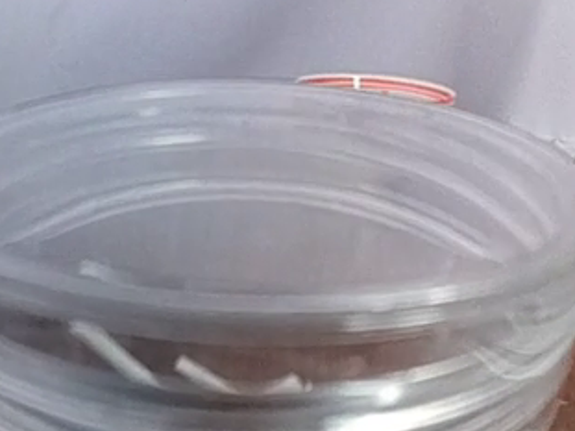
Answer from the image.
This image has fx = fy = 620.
What distance is pixel x=564, y=381 from the camera at?
22.5 centimeters
What distance is pixel x=135, y=50 from the camera at?
60.7 centimeters
What distance is pixel x=407, y=43 from the camera at?
59.9 centimeters
What distance is pixel x=237, y=45 from the camera at?
60.4 centimeters
What distance is pixel x=37, y=78 from the camera at?
61.8 centimeters
